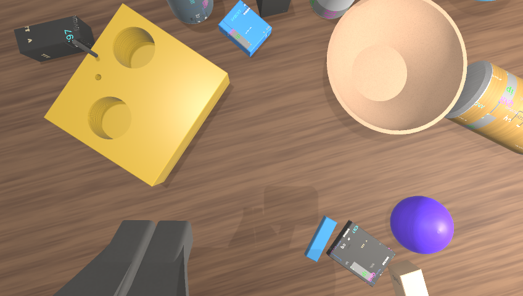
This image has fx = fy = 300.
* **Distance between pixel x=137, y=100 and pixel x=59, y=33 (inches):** 4.7 inches
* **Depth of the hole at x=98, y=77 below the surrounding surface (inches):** 0.4 inches
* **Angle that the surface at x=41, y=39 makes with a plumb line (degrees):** 90 degrees
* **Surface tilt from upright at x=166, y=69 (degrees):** 90 degrees
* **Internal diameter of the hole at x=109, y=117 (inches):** 1.8 inches
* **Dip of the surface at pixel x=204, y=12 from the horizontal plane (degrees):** 90 degrees
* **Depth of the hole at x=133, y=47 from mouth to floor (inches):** 1.8 inches
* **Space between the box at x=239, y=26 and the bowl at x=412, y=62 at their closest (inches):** 2.9 inches
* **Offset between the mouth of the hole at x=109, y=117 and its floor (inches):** 1.2 inches
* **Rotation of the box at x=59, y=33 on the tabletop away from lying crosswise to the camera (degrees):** 15 degrees
